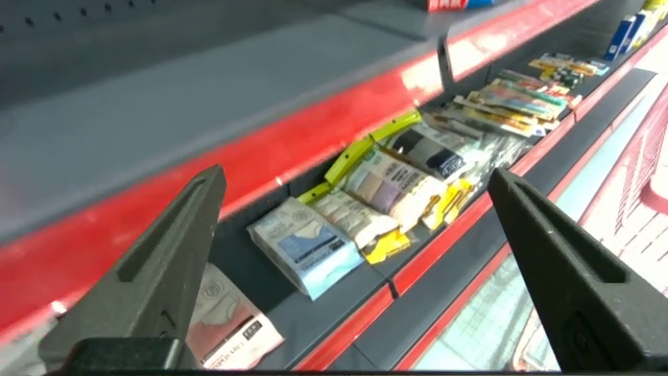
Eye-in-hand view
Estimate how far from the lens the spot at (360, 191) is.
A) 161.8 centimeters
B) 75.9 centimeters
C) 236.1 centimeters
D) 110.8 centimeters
B)
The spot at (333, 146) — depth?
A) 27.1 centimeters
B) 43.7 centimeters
A)
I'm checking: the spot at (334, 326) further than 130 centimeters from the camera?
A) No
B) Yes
A)
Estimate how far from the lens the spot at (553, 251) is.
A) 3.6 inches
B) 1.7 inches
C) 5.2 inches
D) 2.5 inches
A)
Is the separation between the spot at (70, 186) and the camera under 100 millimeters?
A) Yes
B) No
B)
